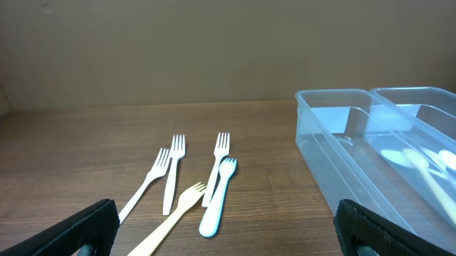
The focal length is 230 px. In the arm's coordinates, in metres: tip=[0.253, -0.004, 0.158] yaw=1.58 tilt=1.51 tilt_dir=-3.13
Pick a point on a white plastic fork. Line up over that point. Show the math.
White plastic fork: at (157, 173)
Where the gripper would land: below the picture
Offset right in the picture ≈ -0.117 m
Offset up in the picture ≈ 0.224 m
Picture right, in the arm's axes = (cos(yaw), sin(yaw)) = (cos(1.58), sin(1.58)) = (-0.009, 1.000)
Picture up, in the arm's axes = (-sin(yaw), cos(yaw)) = (-1.000, -0.009)
Move = offset right · picture right + offset up · picture up = -0.117 · (-0.009, 1.000) + 0.224 · (-1.000, -0.009) = (-0.223, -0.119) m
Goal = tip + move = (0.253, -0.004) + (-0.223, -0.119) = (0.030, -0.123) m
Distance to move = √((-0.223)² + (-0.119)²) = 0.253 m
Lined up already (within 0.02 m)? 0.253 ≥ 0.02, so no
